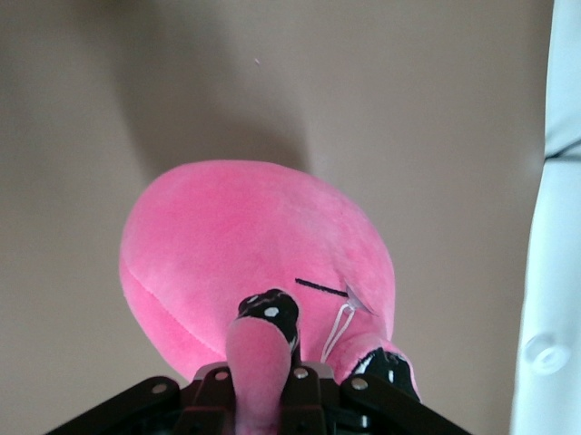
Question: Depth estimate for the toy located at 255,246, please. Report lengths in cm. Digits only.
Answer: 17.6

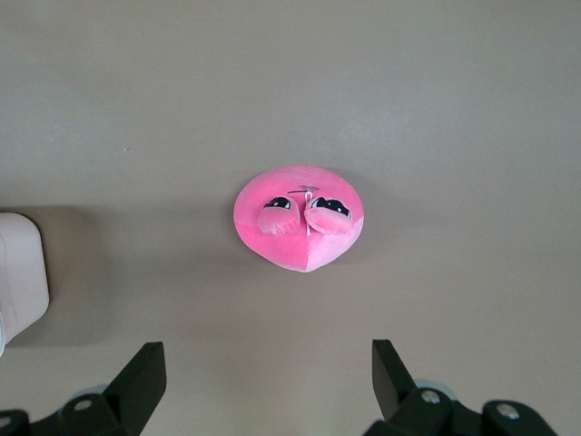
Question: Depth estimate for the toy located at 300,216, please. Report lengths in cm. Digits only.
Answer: 43.5

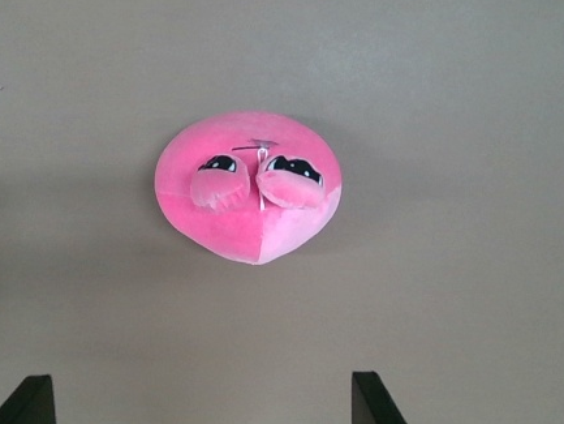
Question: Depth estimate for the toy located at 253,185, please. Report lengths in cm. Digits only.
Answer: 43.3

